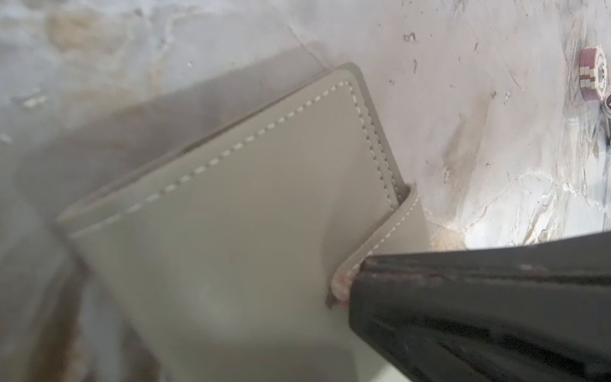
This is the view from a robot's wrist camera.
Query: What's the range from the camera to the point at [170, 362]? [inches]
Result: Its depth is about 2.9in.
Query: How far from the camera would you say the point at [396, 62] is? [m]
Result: It's 0.131m away.
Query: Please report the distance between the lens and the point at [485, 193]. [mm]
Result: Maybe 171mm.
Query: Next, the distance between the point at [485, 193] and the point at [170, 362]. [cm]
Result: Approximately 15.2cm.
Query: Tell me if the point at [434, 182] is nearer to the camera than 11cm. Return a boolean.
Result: False
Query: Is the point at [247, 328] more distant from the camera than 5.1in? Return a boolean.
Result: False
